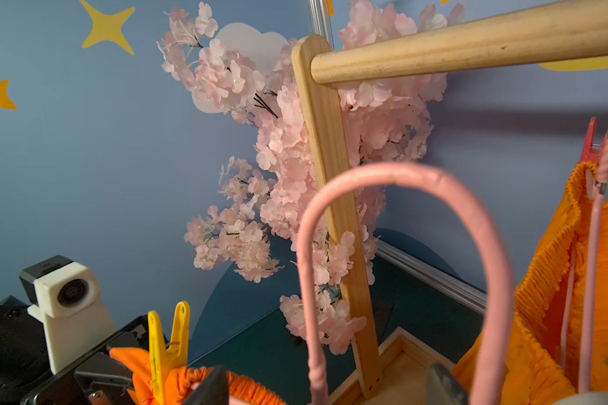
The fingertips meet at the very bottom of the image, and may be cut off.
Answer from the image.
gripper tip distance to the yellow clothespin seen at (162, 365) - 17.1 centimetres.
